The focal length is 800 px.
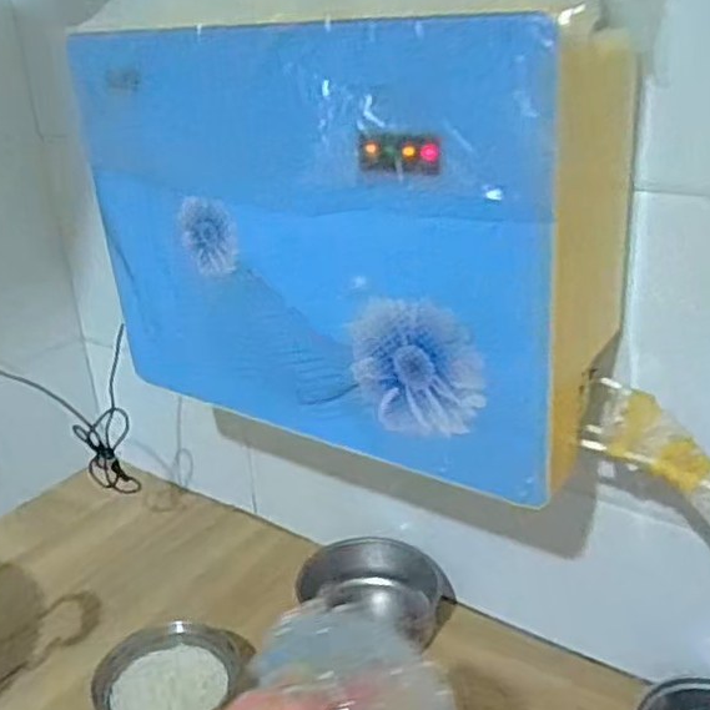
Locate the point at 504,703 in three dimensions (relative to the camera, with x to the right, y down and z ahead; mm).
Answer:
(147, 340, 791)

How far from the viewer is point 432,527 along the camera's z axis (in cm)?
92.5

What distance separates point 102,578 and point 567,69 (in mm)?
814

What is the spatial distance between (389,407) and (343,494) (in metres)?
0.36

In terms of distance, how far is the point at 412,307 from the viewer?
59.3cm

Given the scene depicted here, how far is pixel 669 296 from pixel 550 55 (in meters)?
0.27

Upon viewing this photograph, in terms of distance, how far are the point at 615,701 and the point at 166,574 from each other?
533mm

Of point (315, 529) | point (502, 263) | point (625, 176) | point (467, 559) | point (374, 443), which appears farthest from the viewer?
point (315, 529)

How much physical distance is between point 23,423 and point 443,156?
2.641 feet

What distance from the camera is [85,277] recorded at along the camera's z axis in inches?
44.52

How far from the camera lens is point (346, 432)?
2.261 feet

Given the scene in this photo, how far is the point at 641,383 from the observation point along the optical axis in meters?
0.68

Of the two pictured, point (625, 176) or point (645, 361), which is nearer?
point (625, 176)

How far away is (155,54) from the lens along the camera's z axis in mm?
627

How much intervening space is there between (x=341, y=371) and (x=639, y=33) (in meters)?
0.34

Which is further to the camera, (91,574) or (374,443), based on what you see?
(91,574)

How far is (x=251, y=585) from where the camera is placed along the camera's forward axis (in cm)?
95.7

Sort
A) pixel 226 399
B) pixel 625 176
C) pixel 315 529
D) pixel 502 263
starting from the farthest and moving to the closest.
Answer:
pixel 315 529
pixel 226 399
pixel 625 176
pixel 502 263

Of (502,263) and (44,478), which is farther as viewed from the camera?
(44,478)

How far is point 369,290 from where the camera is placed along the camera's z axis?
60.9 centimetres

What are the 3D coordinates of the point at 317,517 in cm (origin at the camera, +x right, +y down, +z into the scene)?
(-4.7, 20.4, 101.3)

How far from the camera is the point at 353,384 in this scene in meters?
0.65

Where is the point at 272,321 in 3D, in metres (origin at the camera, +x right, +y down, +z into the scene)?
(-0.070, -0.029, 0.683)
